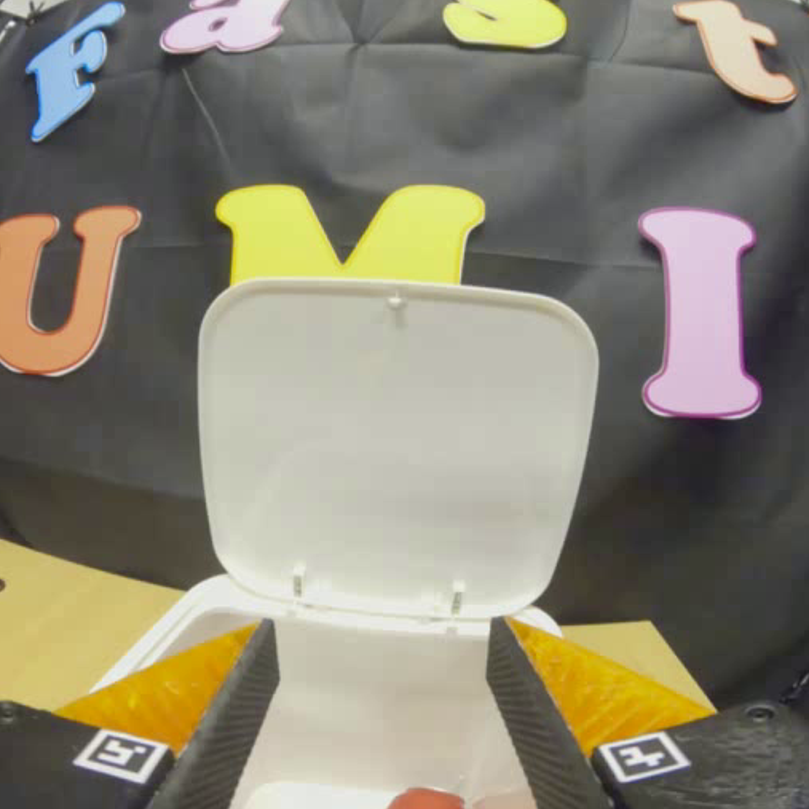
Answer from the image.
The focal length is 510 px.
1. Find the true width of the lid.
[A] 7.5 in [B] 4.6 in
A
2. What is the depth value of the lid?
[A] 25.0 in [B] 40.9 in [C] 15.2 in [D] 9.3 in
D
